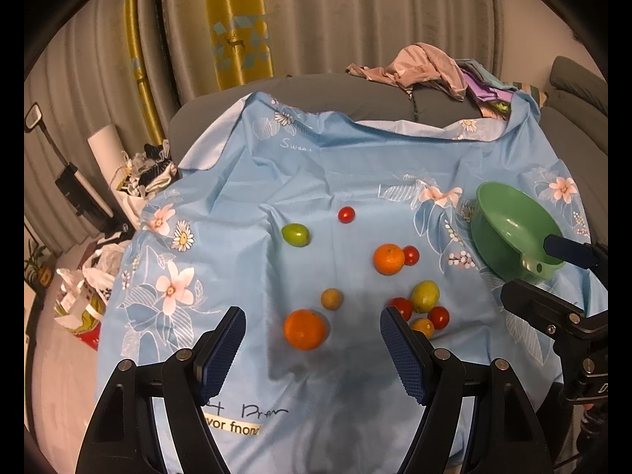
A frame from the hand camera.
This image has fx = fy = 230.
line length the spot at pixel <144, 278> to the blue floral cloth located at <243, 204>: 8.8 inches.
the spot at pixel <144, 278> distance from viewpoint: 11.9 inches.
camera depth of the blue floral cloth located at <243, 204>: 14.5 inches.
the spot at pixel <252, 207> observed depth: 14.0 inches.
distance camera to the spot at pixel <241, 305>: 10.8 inches.
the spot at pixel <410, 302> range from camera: 9.5 inches.
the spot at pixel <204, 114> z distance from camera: 20.1 inches.
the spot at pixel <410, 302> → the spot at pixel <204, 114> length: 26.9 inches.
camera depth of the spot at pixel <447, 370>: 2.4 inches.
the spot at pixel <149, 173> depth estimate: 19.6 inches.
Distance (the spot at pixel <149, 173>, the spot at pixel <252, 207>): 17.2 inches.
